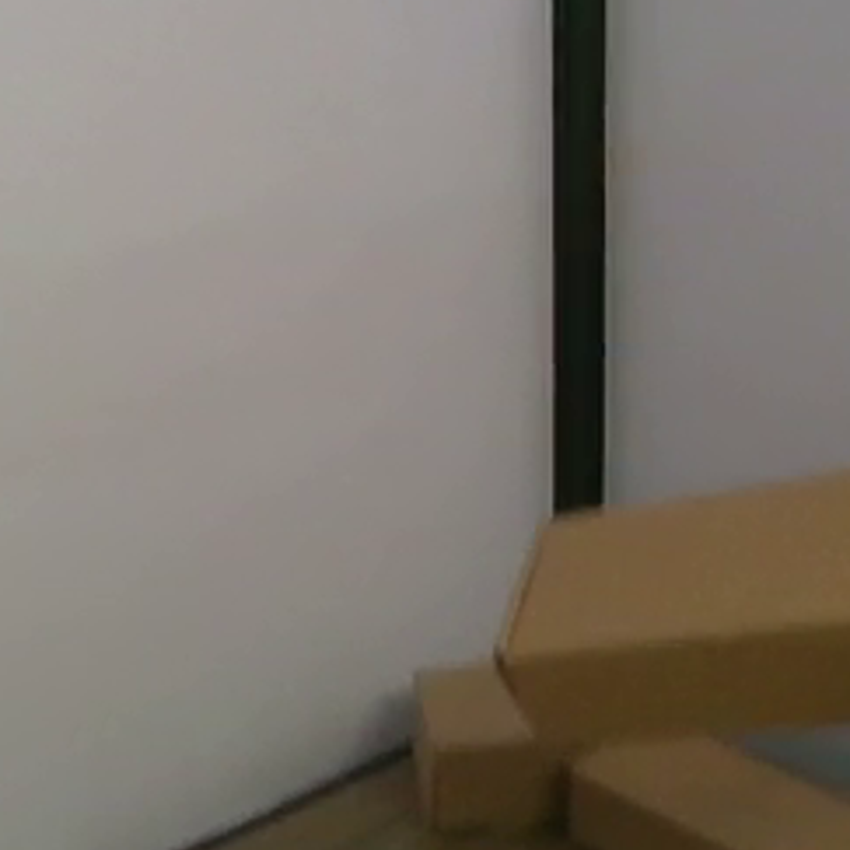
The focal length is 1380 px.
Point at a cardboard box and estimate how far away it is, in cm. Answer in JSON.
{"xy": [732, 610], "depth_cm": 54.0}
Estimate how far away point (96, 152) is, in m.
0.807
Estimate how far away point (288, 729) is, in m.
0.966
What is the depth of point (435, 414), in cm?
101.5
